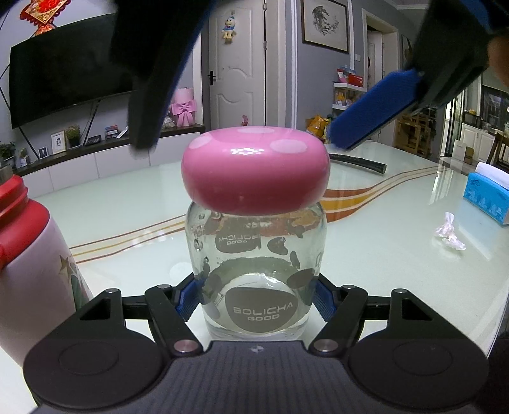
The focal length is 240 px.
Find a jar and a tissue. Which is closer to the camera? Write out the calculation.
Jar: pixel (255, 184), depth ≈ 7.4 cm
Tissue: pixel (446, 230), depth ≈ 26.4 cm
Depths: 7.4 < 26.4
Closer to the camera: jar
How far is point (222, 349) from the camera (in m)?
0.060
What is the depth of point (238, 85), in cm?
238.1
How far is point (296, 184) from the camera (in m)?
0.076
